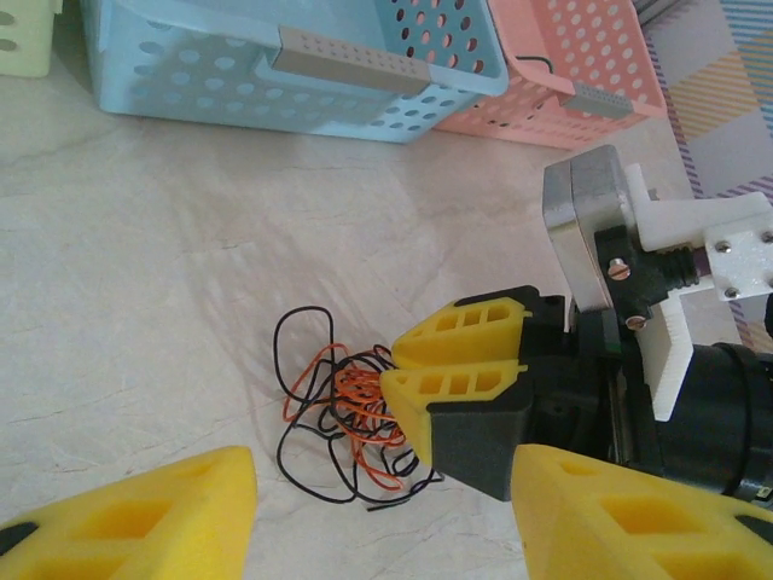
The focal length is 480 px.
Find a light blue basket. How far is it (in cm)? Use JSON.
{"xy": [366, 69], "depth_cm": 20.8}
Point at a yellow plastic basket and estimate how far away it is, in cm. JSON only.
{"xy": [25, 33], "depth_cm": 18.1}
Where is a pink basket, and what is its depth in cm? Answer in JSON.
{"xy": [592, 45], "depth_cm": 43.6}
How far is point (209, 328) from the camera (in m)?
0.223
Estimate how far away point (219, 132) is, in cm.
25.2
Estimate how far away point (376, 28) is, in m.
0.337
